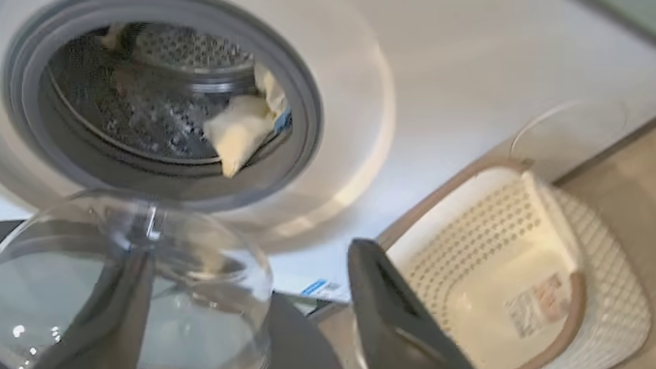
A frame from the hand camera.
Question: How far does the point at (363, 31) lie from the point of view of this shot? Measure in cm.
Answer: 41.7

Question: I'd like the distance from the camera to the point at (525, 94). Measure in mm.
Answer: 490

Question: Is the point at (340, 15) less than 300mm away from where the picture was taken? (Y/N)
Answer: N

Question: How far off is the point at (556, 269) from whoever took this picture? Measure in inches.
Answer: 24.3

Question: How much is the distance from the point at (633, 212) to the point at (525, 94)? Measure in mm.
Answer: 205

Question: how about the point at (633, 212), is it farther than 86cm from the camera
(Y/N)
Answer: N

